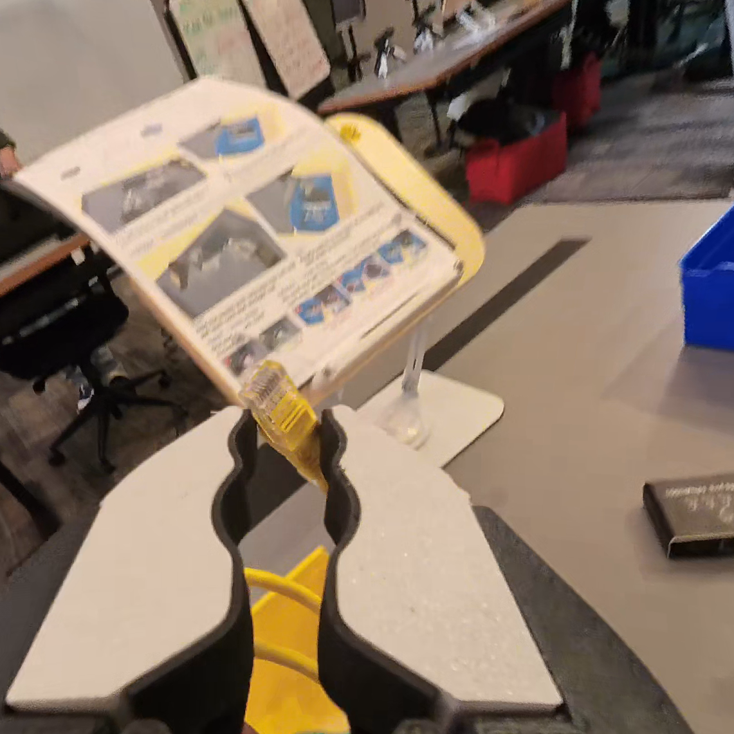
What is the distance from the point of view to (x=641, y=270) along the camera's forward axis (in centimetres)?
81.5

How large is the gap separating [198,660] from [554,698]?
4.4 cm

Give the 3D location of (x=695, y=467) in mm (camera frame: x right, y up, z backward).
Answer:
(288, -100, -512)

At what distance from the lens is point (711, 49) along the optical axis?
374.5cm

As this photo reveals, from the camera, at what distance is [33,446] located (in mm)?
2353

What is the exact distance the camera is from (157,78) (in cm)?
447.5

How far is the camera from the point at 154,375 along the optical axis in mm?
2376

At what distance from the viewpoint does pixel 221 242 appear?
0.519 metres

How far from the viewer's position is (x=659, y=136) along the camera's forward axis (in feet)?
10.350

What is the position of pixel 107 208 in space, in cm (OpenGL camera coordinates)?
(-26.2, 15.1, -51.2)

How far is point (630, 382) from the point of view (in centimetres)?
63.1

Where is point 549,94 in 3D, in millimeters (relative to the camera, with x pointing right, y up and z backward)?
(990, 1517, -3589)

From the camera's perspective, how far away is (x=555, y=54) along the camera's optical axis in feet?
11.641
